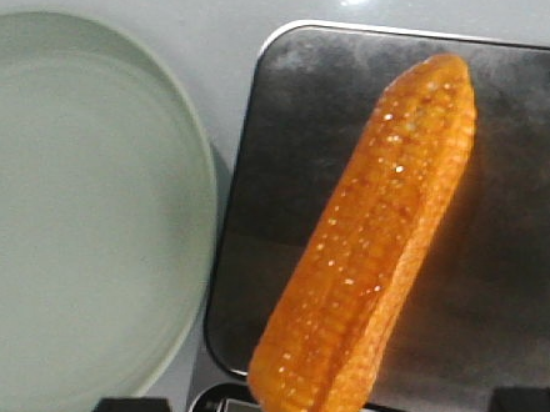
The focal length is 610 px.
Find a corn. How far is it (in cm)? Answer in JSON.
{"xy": [316, 357], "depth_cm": 19.4}
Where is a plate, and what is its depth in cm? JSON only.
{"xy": [66, 180], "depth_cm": 29.4}
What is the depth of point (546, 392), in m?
0.104
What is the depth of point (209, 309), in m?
0.245
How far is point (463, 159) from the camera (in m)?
0.205
